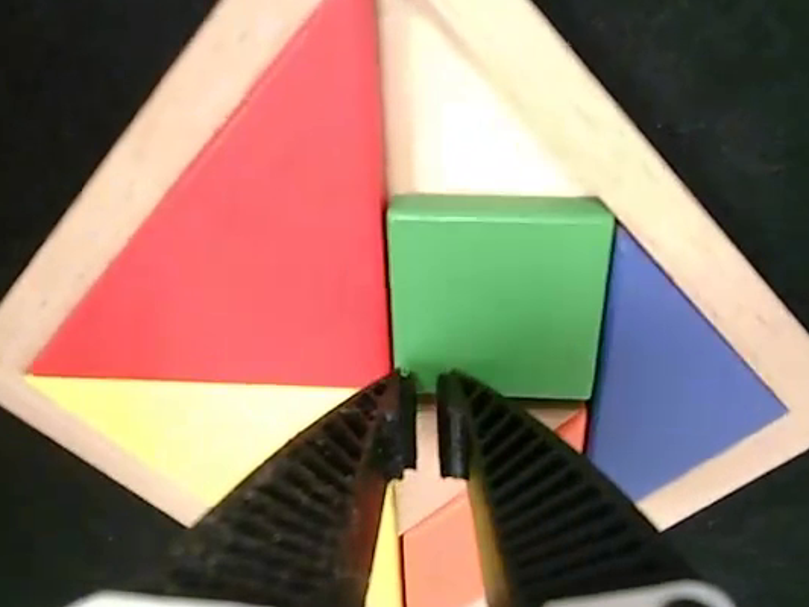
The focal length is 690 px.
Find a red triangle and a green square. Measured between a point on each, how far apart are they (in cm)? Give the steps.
Red triangle: at (249, 281), depth ≈ 11.9 cm
Green square: at (495, 275), depth ≈ 11.6 cm
Offset across the image ≈ 4.2 cm
Depth offset = 11.9 - 11.6 = 0.3 cm
Distance = √(offset across the image² + depth offset²) = √(4.2² + 0.3²) = 4.2 cm
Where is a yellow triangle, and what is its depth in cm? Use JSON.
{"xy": [202, 434], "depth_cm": 13.8}
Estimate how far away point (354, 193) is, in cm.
11.0
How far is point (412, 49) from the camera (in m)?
0.104
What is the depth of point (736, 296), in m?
0.118
